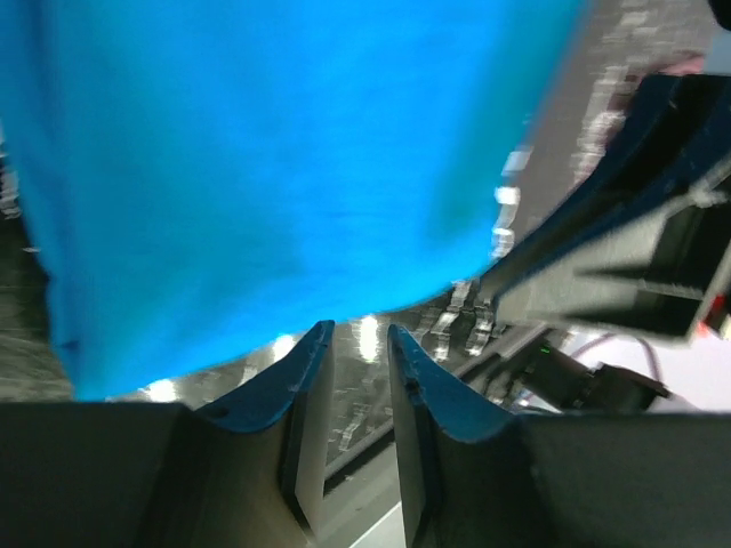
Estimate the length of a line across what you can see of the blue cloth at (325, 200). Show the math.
Real size: about 21.0 cm
Opposite edges: (19, 200), (495, 200)
Size in the image = 495 - 19 = 476 px
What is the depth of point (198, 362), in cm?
17.0
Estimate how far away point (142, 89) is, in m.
0.121
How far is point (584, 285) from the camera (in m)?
0.184
